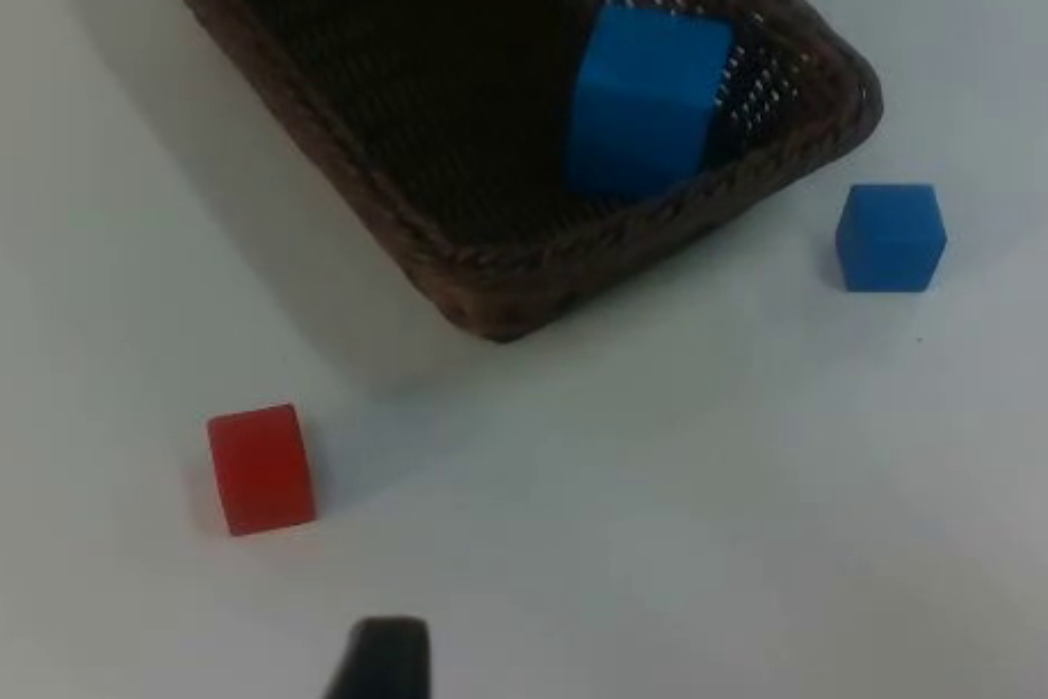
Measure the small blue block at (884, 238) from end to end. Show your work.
True span ≈ 3.9 cm
Edge pixels: (836, 238), (946, 238)
Apparent span = 946 - 836 = 110 px
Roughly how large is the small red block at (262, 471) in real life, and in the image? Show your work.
True span ≈ 3.9 cm
Edge pixels: (251, 413), (273, 529)
Apparent span = √((273 - 251)² + (529 - 413)²) = 118 px
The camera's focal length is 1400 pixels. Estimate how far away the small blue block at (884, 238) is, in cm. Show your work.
Distance = focal length × true span / apparent span = 1400 × 3.9 / 110 = 49.6 cm
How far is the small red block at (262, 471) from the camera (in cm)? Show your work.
Distance = focal length × true span / apparent span = 1400 × 3.9 / 118 = 46.3 cm
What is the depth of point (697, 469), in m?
0.469
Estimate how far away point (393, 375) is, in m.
0.497
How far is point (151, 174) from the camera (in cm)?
56.5
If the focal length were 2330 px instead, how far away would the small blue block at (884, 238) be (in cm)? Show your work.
Distance = focal length × true span / apparent span = 2330 × 3.9 / 110 = 82.6 cm
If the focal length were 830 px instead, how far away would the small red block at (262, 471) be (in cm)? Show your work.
Distance = focal length × true span / apparent span = 830 × 3.9 / 118 = 27.4 cm
